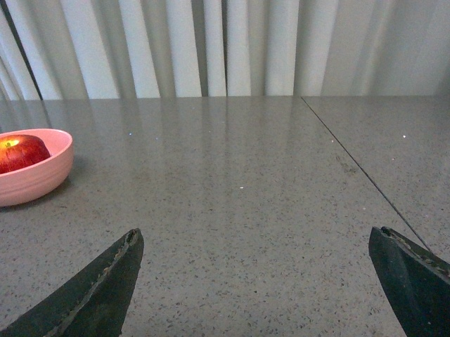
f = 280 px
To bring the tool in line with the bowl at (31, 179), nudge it left.
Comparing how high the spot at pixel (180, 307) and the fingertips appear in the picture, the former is lower.
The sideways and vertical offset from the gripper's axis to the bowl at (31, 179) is 211mm to the left and 83mm down.
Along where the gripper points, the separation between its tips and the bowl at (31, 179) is 171mm.
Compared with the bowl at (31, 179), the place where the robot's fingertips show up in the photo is lower.
